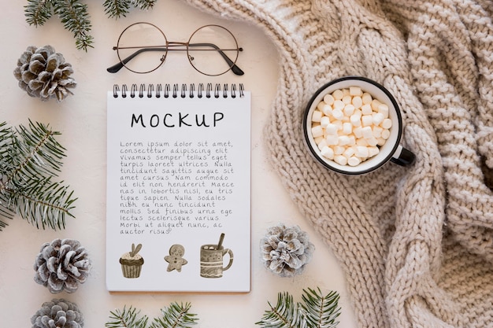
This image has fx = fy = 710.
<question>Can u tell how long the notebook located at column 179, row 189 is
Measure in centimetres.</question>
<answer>Somewhere around 21.1 centimetres.</answer>
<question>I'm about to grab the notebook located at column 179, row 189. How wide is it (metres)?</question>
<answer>About 0.146 metres, judging by the image.</answer>
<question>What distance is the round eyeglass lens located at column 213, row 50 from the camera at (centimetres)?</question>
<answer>73.1 centimetres.</answer>
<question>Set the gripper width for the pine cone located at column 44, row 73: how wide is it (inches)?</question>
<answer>Something like 2.5 inches.</answer>
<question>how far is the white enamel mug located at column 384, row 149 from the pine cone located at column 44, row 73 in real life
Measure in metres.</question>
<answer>Straight line: 0.341 metres.</answer>
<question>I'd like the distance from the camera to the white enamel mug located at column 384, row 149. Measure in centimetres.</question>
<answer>I'd estimate 68.7 centimetres.</answer>
